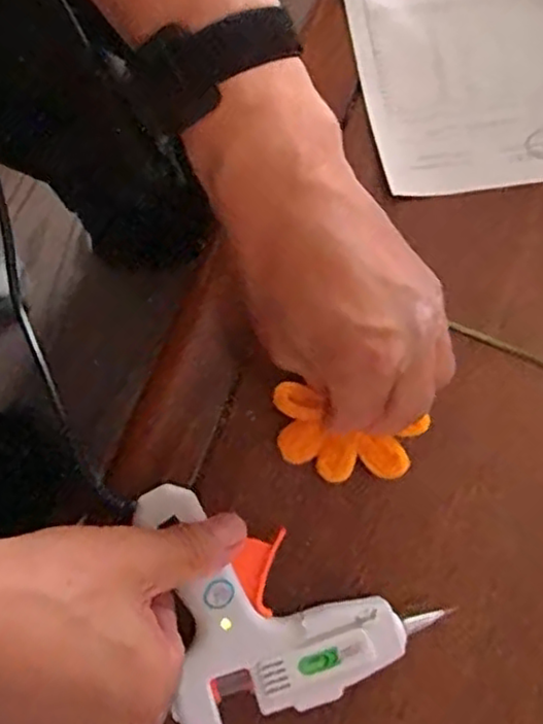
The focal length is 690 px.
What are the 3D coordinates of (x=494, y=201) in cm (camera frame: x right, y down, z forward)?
(12.8, -9.3, 40.4)

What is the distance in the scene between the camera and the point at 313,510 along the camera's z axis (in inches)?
14.22

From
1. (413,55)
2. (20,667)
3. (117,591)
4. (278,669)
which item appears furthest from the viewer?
(413,55)

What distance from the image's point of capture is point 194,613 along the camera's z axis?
32.9 centimetres

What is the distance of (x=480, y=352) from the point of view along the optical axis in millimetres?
384

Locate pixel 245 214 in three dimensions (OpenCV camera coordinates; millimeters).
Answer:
(-11, -60, 278)

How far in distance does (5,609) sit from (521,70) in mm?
398

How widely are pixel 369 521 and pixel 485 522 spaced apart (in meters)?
0.060

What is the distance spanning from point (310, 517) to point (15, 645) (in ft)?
0.543

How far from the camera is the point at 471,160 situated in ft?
1.319

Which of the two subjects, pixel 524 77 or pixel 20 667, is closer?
pixel 20 667

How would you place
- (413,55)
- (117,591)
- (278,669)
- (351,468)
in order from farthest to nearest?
(413,55) → (351,468) → (278,669) → (117,591)

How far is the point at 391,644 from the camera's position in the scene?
0.334 meters

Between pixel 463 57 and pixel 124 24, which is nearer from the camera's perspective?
pixel 124 24

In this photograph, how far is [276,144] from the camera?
0.895 feet

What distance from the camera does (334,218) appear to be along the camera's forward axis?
0.280m

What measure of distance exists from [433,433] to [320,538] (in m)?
0.079

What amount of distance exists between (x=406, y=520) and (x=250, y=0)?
255 mm

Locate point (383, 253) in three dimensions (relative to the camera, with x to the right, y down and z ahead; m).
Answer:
(0.046, -0.045, 0.285)

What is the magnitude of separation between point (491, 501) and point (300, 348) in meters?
0.148

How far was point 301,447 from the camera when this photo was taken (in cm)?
35.9

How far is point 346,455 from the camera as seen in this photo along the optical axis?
14.07 inches
